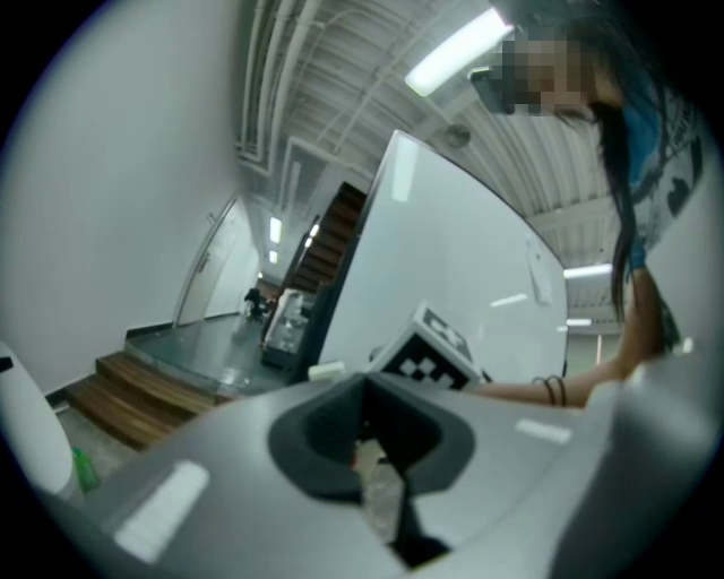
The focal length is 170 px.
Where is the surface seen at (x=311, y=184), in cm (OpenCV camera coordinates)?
(-67.2, -134.8, 197.4)

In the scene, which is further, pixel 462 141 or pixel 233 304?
pixel 233 304

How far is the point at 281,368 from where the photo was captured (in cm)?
178.6

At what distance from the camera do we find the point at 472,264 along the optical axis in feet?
1.385

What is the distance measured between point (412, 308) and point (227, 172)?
2.443 metres

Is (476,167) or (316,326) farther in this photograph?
(476,167)

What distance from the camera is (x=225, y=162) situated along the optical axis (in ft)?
4.258

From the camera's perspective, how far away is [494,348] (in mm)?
398

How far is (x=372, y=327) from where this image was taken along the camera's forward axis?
0.328 m

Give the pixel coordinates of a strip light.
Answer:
[457, 51]

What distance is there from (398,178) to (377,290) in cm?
32.6

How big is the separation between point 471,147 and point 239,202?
3.063 meters

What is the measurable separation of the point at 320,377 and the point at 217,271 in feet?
10.153

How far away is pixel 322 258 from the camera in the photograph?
2591 millimetres

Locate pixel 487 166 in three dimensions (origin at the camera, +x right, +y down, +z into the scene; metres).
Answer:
(1.245, -1.227, 1.278)

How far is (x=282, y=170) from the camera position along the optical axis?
5.832ft

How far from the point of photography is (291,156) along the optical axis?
1.563 m

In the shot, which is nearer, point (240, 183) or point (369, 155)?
point (369, 155)
